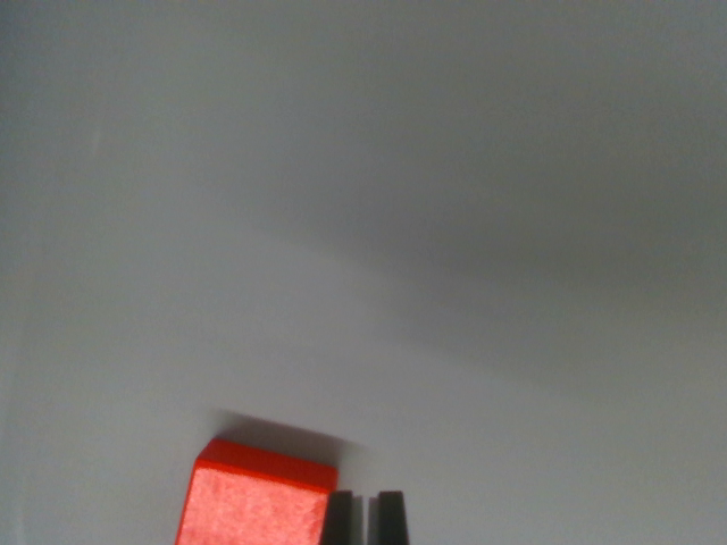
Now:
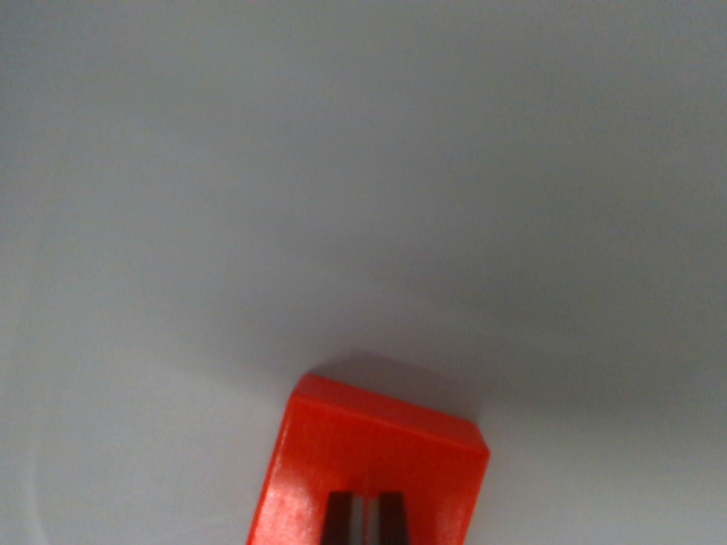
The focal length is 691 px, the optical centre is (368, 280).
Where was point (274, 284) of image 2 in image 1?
[189, 375]
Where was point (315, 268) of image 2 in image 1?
[218, 362]
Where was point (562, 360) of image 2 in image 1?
[396, 418]
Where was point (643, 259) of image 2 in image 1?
[446, 345]
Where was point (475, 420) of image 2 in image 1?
[338, 464]
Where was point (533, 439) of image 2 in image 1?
[379, 475]
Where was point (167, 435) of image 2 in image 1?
[118, 487]
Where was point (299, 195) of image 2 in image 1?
[204, 312]
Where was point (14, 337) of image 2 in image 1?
[5, 422]
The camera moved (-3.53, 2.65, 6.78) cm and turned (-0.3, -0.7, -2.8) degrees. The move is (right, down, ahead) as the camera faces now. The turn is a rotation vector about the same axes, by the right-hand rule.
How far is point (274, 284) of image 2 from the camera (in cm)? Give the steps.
In image 1: (189, 375)
Lens distortion: small
Without the rotation = (189, 375) rotated by (0.3, 0.7, 2.8) degrees = (194, 362)
Disparity in x = 194 - 274 = -80 px
Pixels from centre = 194 - 368 = -174 px
Depth = (focal length * move right - pixels from centre * move ahead) / disparity = (691 * (-3.53) - (-174) * 6.78) / (-80) = (-2439.23 - (-1179.72)) / (-80) = -1259.51 / (-80) = 15.7 cm
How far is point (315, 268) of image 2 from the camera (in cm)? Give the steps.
In image 1: (218, 362)
Lens distortion: small
Without the rotation = (218, 362) rotated by (0.3, 0.7, 2.8) degrees = (223, 351)
Disparity in x = 223 - 315 = -92 px
Pixels from centre = 223 - 368 = -145 px
Depth = (focal length * move right - pixels from centre * move ahead) / disparity = (691 * (-3.53) - (-145) * 6.78) / (-92) = (-2439.23 - (-983.1)) / (-92) = -1456.13 / (-92) = 15.8 cm
